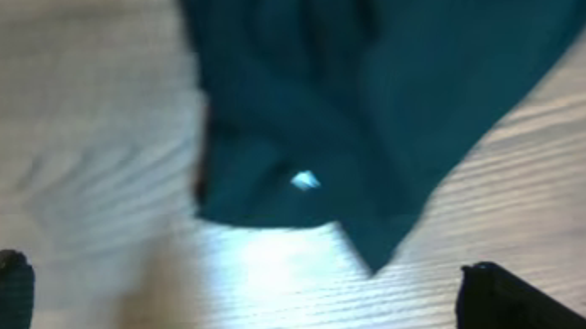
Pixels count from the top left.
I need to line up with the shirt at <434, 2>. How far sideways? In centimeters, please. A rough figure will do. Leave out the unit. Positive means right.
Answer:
11
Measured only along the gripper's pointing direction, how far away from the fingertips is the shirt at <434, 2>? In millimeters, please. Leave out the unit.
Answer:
236
